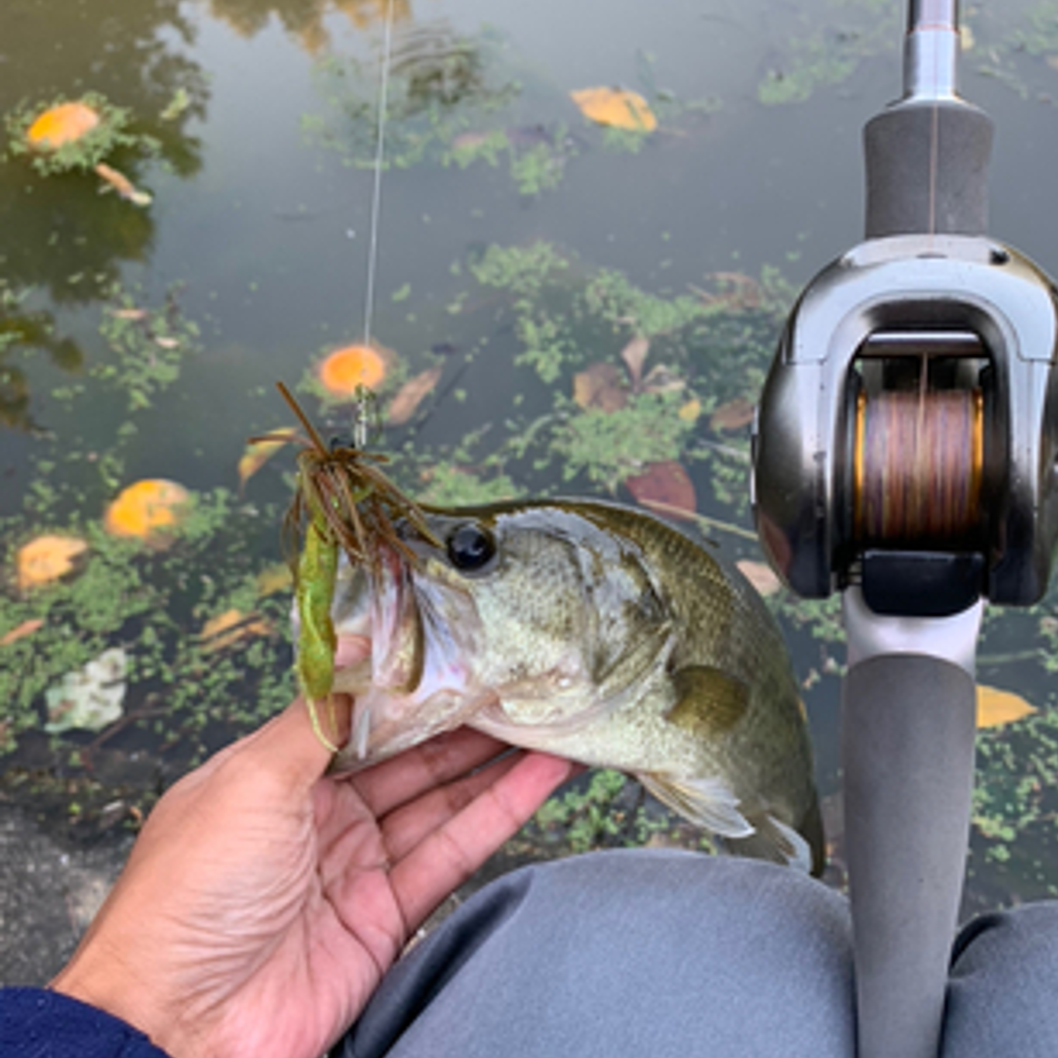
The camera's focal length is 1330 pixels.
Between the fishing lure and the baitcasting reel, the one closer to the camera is the baitcasting reel.
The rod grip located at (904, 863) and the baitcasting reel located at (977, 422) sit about 10 cm from each other.
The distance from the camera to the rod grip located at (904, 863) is 29 cm.
